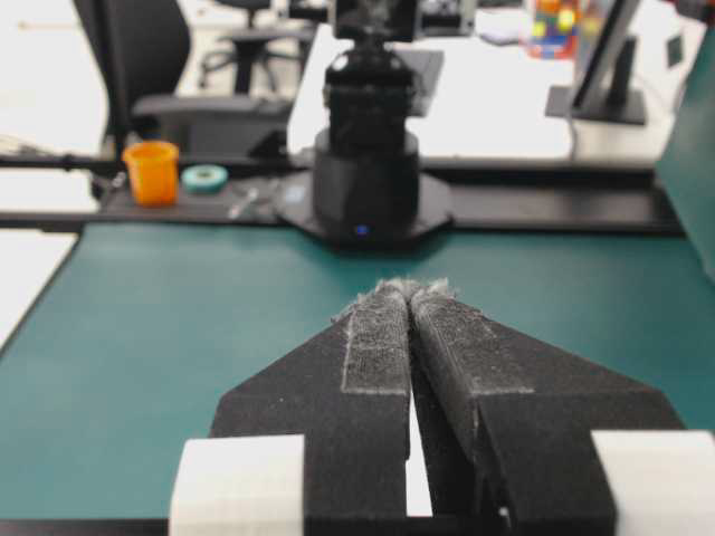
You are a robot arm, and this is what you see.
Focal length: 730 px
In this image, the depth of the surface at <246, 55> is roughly 177.7cm.
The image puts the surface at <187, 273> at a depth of 72.8cm.
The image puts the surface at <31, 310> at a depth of 66.0cm.
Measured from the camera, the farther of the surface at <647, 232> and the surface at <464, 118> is the surface at <464, 118>.
